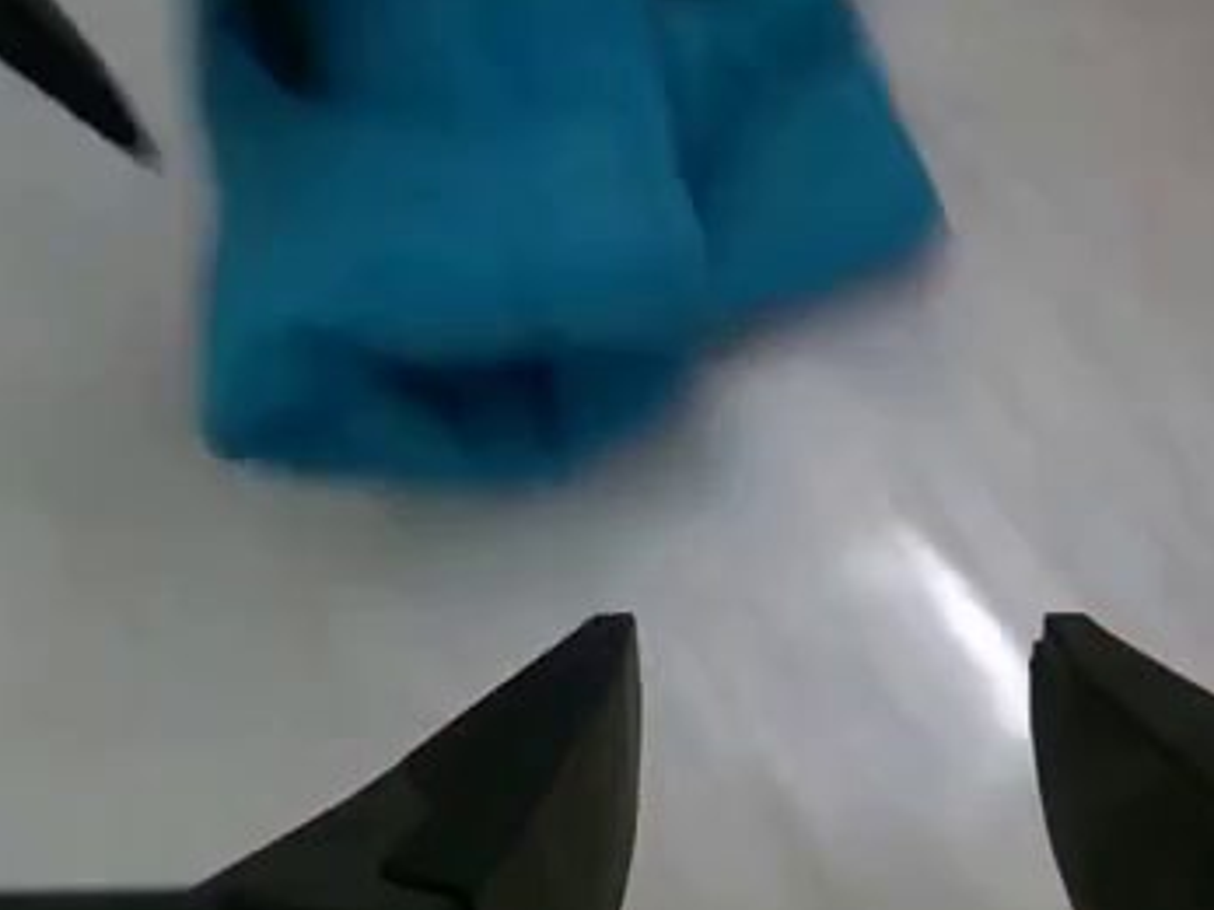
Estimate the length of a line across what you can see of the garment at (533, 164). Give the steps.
Real span ≈ 15.8 cm
Edge pixels: (211, 164), (921, 164)
Span in the image = 921 − 211 = 710 px
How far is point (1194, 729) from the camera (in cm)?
8.0
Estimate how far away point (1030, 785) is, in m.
0.22
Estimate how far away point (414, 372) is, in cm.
23.2
